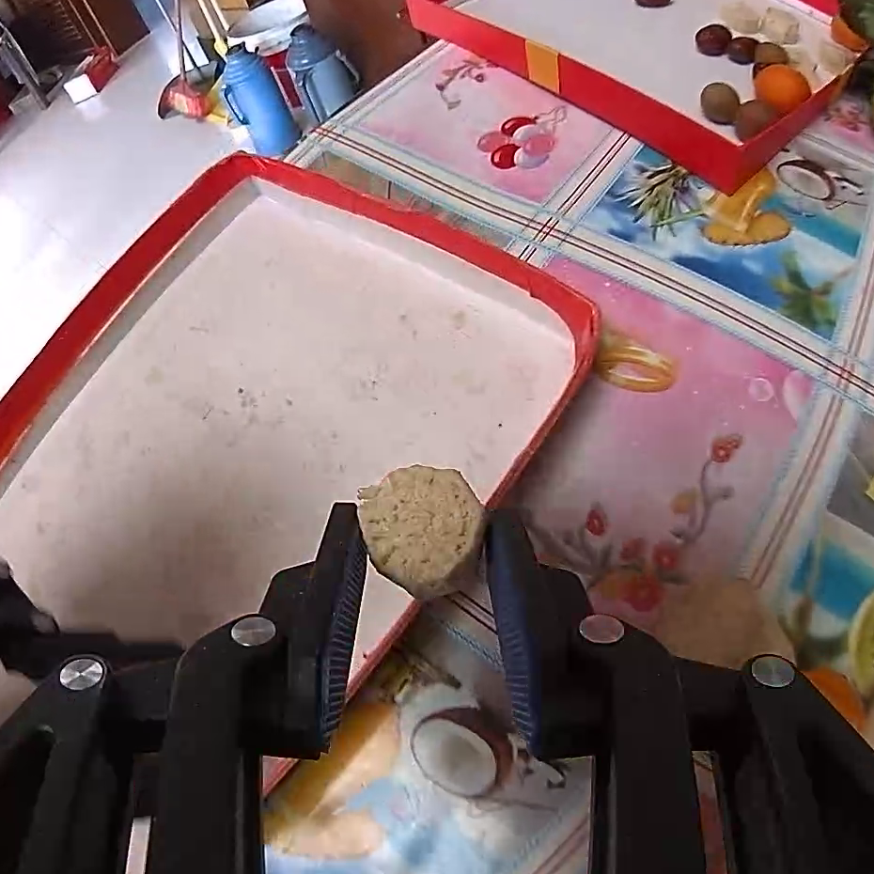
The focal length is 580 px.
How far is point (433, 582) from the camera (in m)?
0.106
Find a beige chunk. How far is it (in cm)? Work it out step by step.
Position in the image: (424, 516)
Edge pixels: (403, 468), (448, 593)
Size in the image = √((448 - 403)² + (593 - 468)²) = 133 px
True size ≈ 2.7 cm
Distance = focal length × true size / size in the image = 580 × 2.7 / 133 = 11.8 cm
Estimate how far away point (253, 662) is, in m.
0.070
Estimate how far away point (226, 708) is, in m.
0.060
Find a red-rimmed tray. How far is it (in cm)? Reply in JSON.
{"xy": [293, 338], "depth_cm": 24.0}
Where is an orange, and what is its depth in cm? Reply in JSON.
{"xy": [784, 87], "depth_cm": 23.5}
